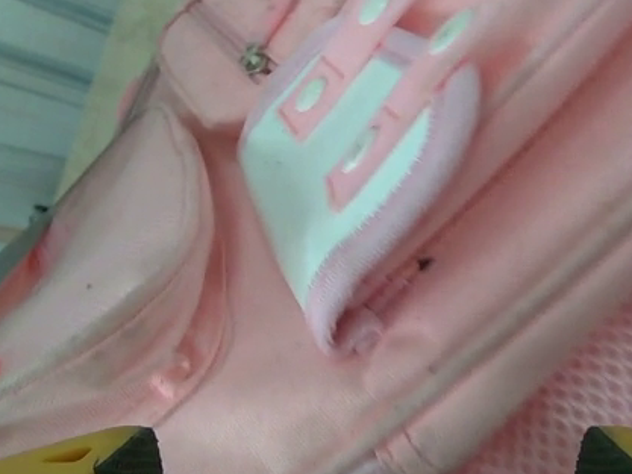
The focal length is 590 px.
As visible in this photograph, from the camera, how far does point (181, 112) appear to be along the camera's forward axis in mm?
261

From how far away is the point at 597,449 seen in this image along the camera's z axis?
84mm

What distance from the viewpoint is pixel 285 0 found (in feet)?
0.808

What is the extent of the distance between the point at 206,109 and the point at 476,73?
5.57 inches

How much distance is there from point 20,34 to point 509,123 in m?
0.696

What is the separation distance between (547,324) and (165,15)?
50.2 centimetres

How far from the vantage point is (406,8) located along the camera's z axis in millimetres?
170

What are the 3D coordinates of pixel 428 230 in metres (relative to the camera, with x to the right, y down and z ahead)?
(0.024, -0.001, 0.127)

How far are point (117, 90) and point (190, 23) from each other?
13.63 inches

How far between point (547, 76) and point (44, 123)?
73.2 centimetres

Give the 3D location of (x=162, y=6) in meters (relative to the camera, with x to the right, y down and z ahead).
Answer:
(-0.135, -0.205, 0.540)

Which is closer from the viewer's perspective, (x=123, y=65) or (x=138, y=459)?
(x=138, y=459)

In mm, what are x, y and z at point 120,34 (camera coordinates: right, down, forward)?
(-200, -209, 629)

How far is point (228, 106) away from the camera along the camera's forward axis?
235 millimetres

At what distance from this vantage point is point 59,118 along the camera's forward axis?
746 millimetres

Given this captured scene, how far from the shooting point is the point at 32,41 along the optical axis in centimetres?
68.9

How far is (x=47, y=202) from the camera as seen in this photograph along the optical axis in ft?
2.614

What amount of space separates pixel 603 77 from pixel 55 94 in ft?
2.378

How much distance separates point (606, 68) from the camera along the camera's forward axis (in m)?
0.120
